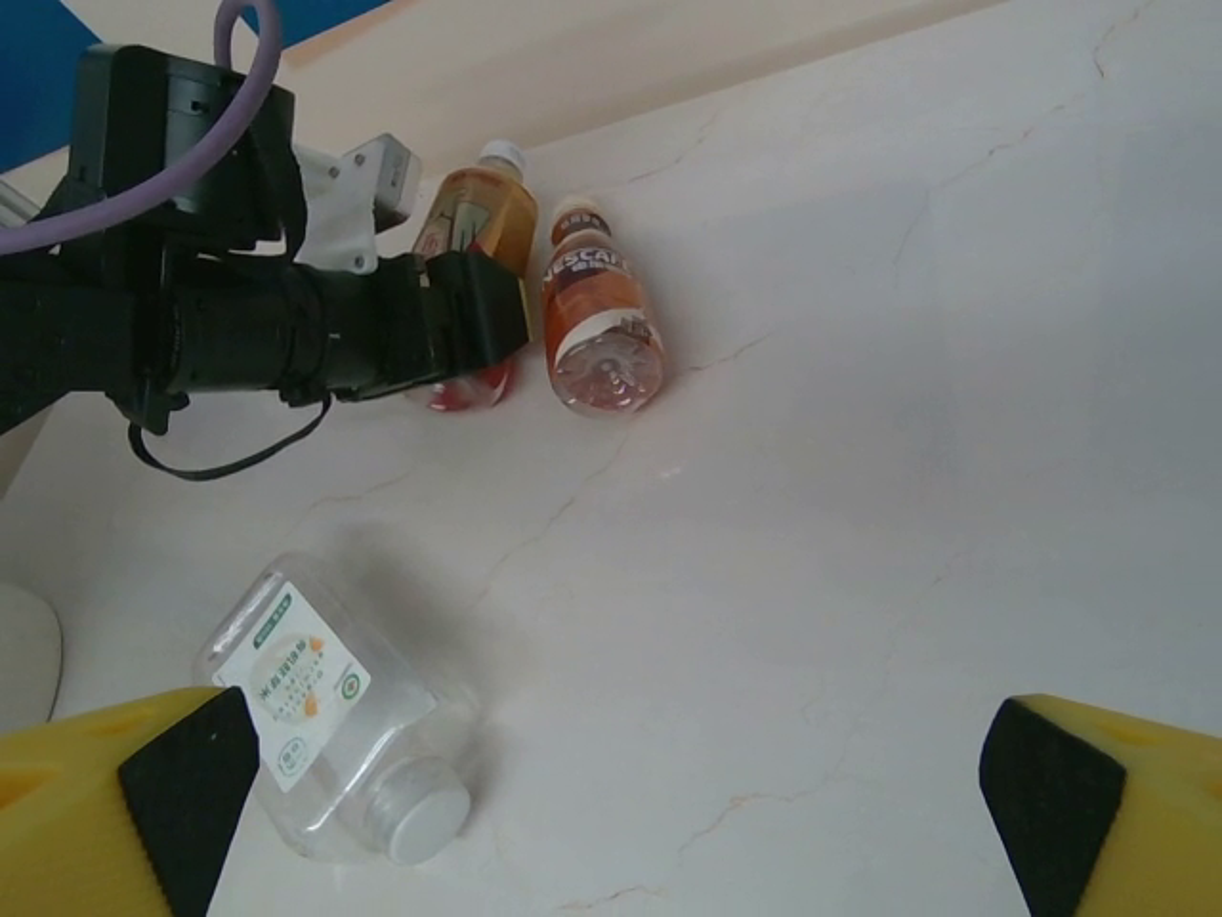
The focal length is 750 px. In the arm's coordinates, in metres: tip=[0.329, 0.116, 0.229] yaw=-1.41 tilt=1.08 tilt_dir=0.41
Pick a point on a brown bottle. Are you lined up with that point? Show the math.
Brown bottle: pixel (600, 333)
Spot straight below the gripper: (868, 855)
Offset right in the picture ~ -0.077 m
Offset up in the picture ~ 0.217 m
Picture right, in the arm's axes = (cos(yaw), sin(yaw)) = (cos(-1.41), sin(-1.41)) = (0.160, -0.987)
Picture up, in the arm's axes = (-sin(yaw), cos(yaw)) = (0.987, 0.160)
Move = offset right * picture right + offset up * picture up = -0.077 * (0.160, -0.987) + 0.217 * (0.987, 0.160) = (0.202, 0.111) m
Target = tip + move = (0.329, 0.116) + (0.202, 0.111) = (0.531, 0.227) m
Length of the move = sqrt(0.202**2 + 0.111**2) = 0.230 m
Lined up (within 0.02 m)? 0.230 >= 0.02, so no
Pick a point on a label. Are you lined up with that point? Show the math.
Label: pixel (298, 677)
Spot straight below the gripper: (868, 855)
Offset right in the picture ~ -0.234 m
Offset up in the picture ~ 0.075 m
Picture right, in the arm's axes = (cos(yaw), sin(yaw)) = (cos(-1.41), sin(-1.41)) = (0.160, -0.987)
Picture up, in the arm's axes = (-sin(yaw), cos(yaw)) = (0.987, 0.160)
Move = offset right * picture right + offset up * picture up = -0.234 * (0.160, -0.987) + 0.075 * (0.987, 0.160) = (0.037, 0.243) m
Target = tip + move = (0.329, 0.116) + (0.037, 0.243) = (0.366, 0.359) m
Length of the move = sqrt(0.037**2 + 0.243**2) = 0.246 m
Lined up (within 0.02 m)? 0.246 >= 0.02, so no
